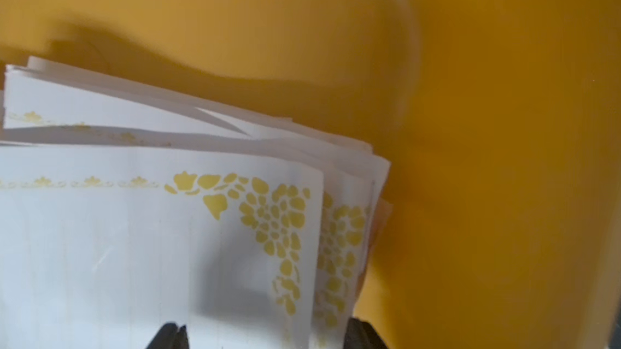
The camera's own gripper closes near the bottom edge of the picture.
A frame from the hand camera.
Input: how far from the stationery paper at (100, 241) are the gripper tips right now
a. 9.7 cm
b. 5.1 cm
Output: b
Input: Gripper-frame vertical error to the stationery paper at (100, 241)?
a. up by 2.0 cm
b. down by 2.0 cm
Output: a
